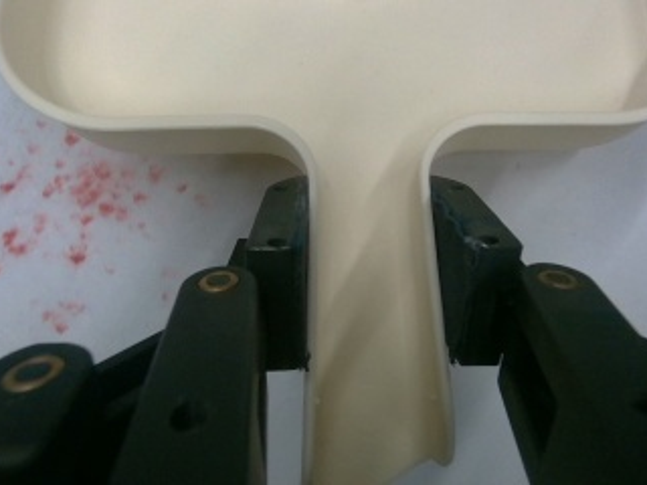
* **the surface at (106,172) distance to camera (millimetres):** 135
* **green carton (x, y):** can't see any green carton
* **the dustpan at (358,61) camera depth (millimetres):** 120
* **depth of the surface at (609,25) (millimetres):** 117
